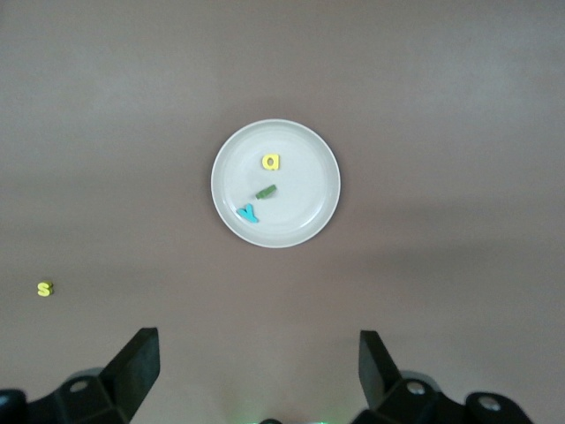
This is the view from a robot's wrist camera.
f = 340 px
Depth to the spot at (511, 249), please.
57.6 centimetres

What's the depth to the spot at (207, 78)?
51.1 centimetres

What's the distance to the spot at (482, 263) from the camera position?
58.2 centimetres

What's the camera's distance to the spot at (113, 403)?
11.1 centimetres

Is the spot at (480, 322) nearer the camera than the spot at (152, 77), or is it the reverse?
The spot at (152, 77)

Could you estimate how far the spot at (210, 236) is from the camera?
56.9 centimetres

